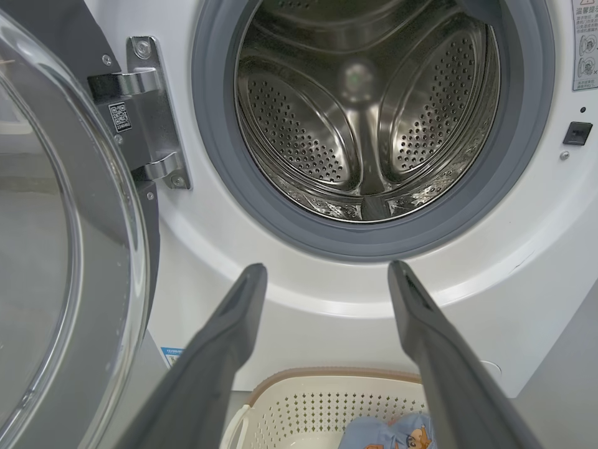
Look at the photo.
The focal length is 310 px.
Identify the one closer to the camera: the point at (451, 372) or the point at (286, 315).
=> The point at (451, 372)
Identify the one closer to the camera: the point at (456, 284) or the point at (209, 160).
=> The point at (209, 160)
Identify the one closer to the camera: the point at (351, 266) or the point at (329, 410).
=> The point at (351, 266)
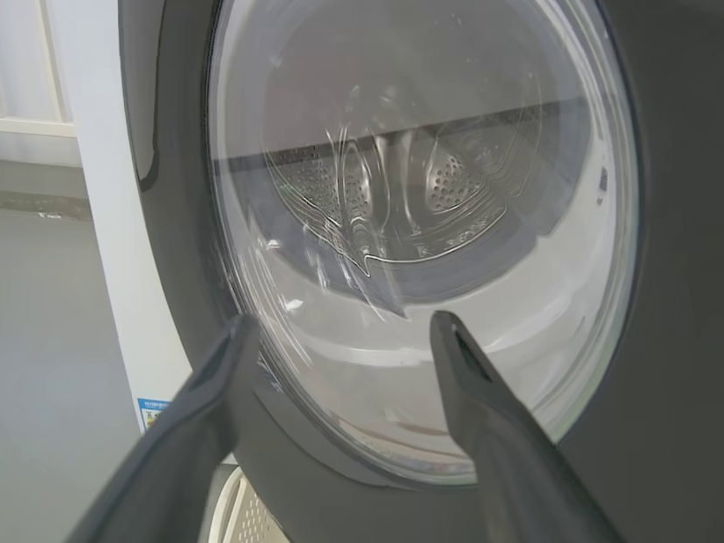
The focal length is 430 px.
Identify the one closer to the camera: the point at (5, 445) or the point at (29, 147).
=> The point at (5, 445)
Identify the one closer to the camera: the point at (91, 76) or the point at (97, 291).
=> The point at (91, 76)
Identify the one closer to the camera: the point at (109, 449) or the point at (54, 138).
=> The point at (109, 449)
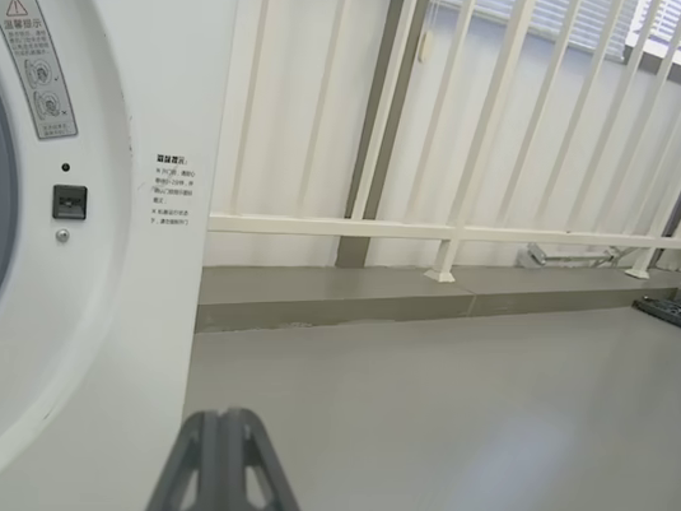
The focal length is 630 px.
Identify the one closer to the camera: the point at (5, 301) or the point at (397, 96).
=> The point at (5, 301)
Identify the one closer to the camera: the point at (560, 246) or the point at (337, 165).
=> The point at (337, 165)
